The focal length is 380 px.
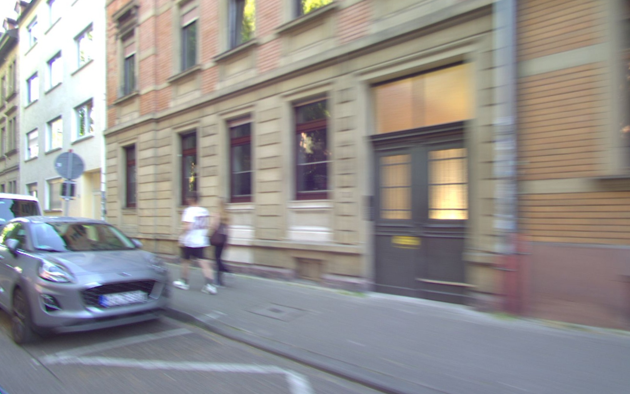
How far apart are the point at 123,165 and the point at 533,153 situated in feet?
39.6

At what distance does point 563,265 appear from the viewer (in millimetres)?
4767

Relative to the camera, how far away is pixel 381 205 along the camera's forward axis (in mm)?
6732

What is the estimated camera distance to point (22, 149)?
20.7 meters

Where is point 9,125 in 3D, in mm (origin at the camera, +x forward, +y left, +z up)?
(23149, 18666, 4227)

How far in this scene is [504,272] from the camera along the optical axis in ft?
16.9

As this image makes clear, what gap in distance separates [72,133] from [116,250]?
1313cm

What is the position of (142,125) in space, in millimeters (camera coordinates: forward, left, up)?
(11698, 5279, 2127)

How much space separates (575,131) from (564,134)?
0.11 m

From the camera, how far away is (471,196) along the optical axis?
5.69 meters

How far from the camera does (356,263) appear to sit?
663 centimetres

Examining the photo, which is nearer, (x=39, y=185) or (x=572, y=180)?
(x=572, y=180)

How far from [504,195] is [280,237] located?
14.0 feet

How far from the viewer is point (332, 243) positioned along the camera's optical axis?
696 centimetres

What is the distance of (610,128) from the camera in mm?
4560

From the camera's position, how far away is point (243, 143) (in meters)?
9.15

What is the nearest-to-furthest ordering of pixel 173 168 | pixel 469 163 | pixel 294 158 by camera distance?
pixel 469 163 → pixel 294 158 → pixel 173 168

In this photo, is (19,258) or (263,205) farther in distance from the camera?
(263,205)

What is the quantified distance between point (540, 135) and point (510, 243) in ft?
4.62

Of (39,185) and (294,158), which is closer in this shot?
(294,158)

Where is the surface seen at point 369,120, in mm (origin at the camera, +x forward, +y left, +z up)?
(6835, -958, 1305)

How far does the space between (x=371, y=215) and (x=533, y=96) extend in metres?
2.90

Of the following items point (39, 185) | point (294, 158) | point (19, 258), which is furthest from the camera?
point (39, 185)
